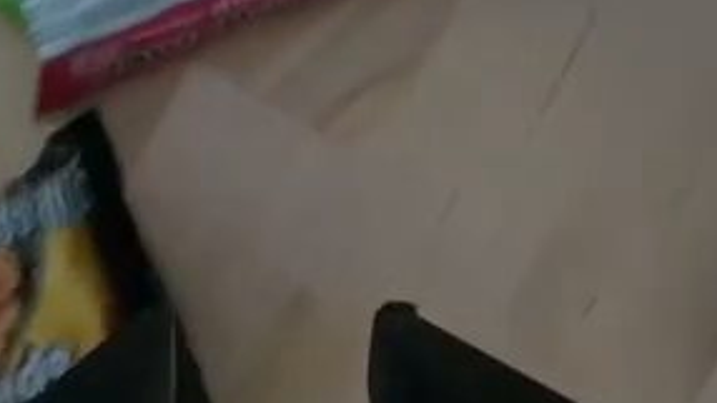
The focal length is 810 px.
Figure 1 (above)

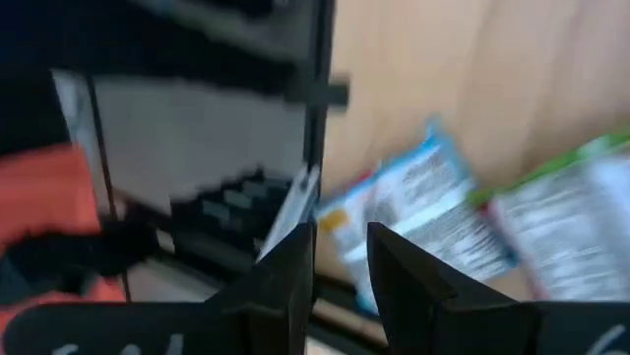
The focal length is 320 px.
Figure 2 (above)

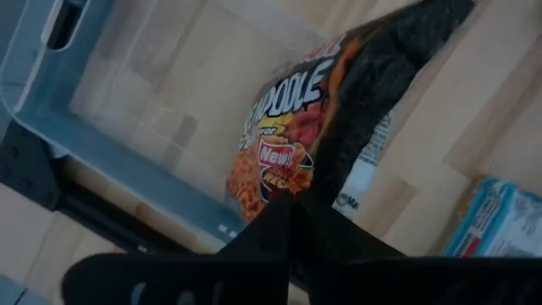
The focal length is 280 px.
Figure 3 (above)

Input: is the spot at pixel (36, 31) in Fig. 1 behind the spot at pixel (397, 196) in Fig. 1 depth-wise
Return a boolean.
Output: false
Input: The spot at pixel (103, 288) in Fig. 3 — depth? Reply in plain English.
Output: Depth: 3.5 cm.
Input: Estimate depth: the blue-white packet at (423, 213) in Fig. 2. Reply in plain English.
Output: Depth: 21.6 cm.
